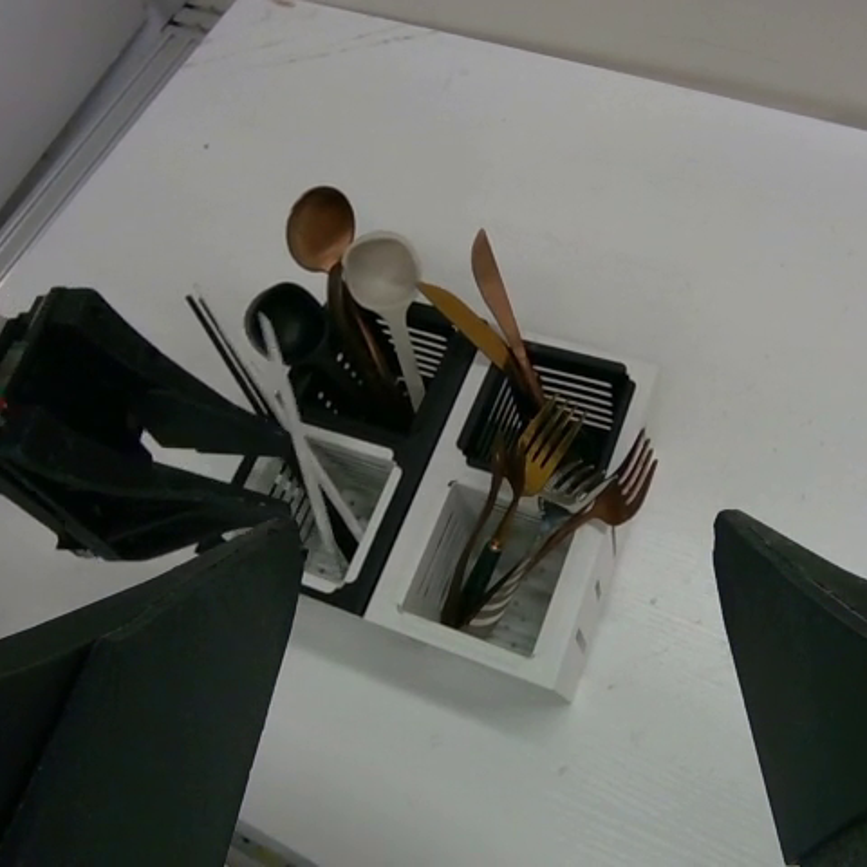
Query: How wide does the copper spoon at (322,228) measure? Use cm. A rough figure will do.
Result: Approx. 4cm
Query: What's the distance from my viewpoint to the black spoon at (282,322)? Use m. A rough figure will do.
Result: Approx. 0.42m
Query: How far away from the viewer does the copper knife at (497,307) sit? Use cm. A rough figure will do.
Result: Approx. 41cm
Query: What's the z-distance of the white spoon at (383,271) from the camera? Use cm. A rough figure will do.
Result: Approx. 42cm
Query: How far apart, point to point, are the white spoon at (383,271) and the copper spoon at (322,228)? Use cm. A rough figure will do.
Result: Approx. 4cm
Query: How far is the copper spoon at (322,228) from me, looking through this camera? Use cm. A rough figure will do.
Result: Approx. 42cm
